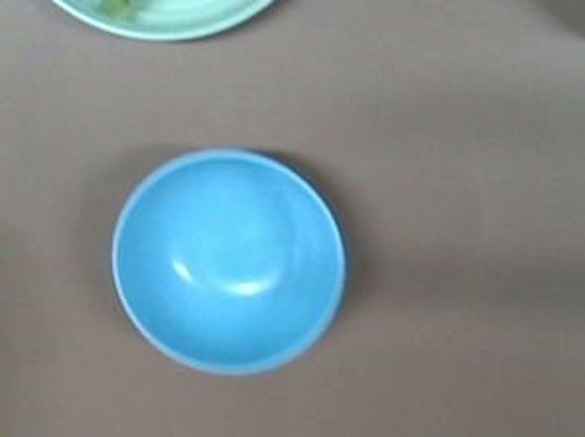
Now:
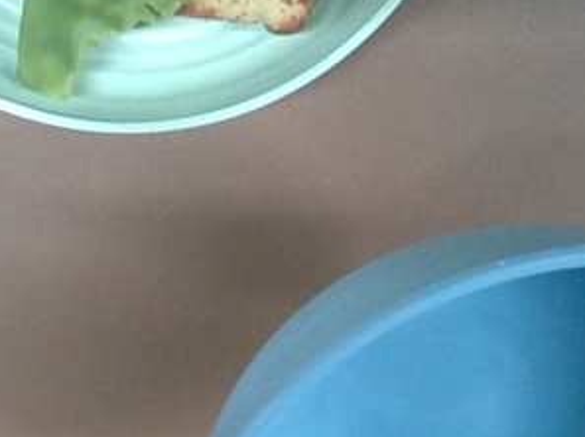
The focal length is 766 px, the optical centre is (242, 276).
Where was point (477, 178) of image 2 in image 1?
[357, 87]
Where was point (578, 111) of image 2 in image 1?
[414, 48]
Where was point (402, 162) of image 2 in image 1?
[312, 75]
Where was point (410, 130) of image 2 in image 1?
[316, 56]
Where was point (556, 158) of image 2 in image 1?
[403, 77]
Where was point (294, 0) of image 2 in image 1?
out of view
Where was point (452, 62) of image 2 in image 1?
[338, 16]
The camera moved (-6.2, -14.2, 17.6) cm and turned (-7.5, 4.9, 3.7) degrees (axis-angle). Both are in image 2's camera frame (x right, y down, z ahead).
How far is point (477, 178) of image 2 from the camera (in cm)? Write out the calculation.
Match in image 1: (357, 87)
Lens distortion: small
Corrected for the turn = (357, 87) rotated by (7.5, -4.9, -3.7) degrees = (278, -27)
Shift in y = -27 − 178 = -205 px
Pixels from centre = -27 − 276 = -303 px
Depth = (focal length × move down − pixels from centre × move ahead) / shift = (766 × (-14.2) − (-303) × 17.6) / (-205) = (-10877.2 − (-5332.8)) / (-205) = -5544.4 / (-205) = 27.0 cm
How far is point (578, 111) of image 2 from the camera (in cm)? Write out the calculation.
Match in image 1: (414, 48)
Lens distortion: small
Corrected for the turn = (414, 48) rotated by (7.5, -4.9, -3.7) degrees = (334, -71)
Shift in x = 334 − 578 = -244 px
Pixels from centre = 334 − 242 = 92 px
Depth = (focal length × move right − pixels from centre × move ahead) / shift = (766 × (-6.2) − 92 × 17.6) / (-244) = (-4749.2 − 1619.2) / (-244) = -6368.4 / (-244) = 26.1 cm
